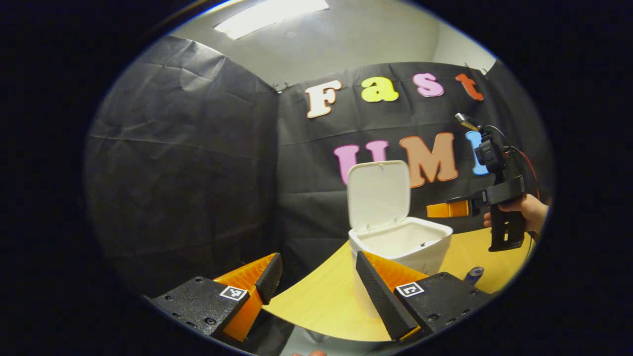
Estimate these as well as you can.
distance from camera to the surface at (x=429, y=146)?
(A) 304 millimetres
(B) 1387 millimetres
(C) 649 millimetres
C
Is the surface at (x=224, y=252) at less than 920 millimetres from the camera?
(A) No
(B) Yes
B
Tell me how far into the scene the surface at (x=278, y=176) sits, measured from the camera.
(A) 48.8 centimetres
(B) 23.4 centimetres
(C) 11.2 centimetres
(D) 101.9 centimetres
D
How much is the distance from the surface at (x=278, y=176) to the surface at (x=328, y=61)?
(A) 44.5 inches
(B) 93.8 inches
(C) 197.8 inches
A
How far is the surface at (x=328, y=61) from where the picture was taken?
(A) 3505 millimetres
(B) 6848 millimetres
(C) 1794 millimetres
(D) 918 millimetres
D
